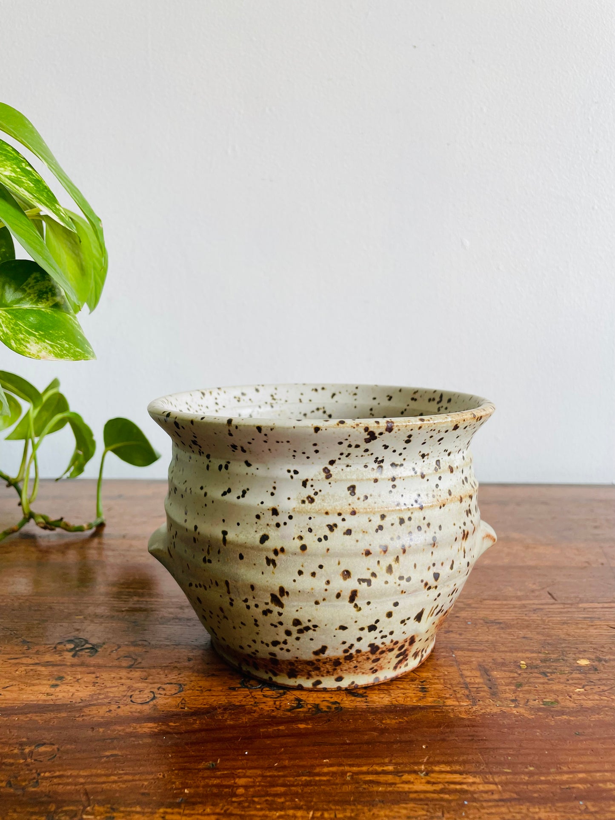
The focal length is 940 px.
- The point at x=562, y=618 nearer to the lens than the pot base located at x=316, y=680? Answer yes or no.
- No
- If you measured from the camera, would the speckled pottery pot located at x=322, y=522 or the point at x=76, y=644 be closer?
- The speckled pottery pot located at x=322, y=522
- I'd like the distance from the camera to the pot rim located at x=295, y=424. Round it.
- 39 cm
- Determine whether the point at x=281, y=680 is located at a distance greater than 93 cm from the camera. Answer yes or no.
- No
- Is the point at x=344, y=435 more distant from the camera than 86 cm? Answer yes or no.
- No
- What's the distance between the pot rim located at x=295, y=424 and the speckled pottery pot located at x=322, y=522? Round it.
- 5 cm
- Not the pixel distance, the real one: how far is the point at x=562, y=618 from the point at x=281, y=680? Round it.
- 17 cm
